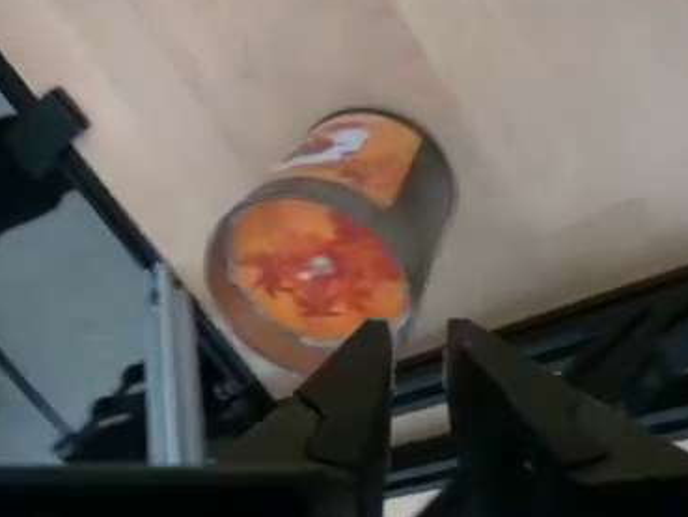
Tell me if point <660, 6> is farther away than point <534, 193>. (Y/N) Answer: N
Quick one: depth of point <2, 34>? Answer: 30.3 centimeters
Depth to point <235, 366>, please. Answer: 37.7 centimeters
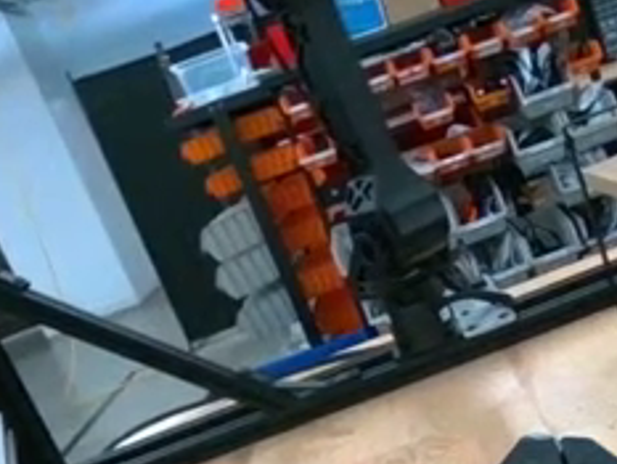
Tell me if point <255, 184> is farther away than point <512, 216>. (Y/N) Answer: Y
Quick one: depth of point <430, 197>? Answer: 74.6 centimeters
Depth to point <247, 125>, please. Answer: 275.7 centimeters
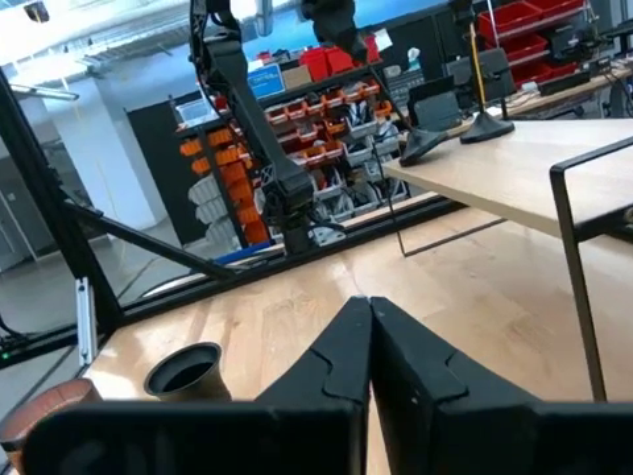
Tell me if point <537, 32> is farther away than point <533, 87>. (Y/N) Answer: Y
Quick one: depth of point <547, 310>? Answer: 41.2 centimeters
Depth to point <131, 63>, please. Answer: 426.6 centimeters
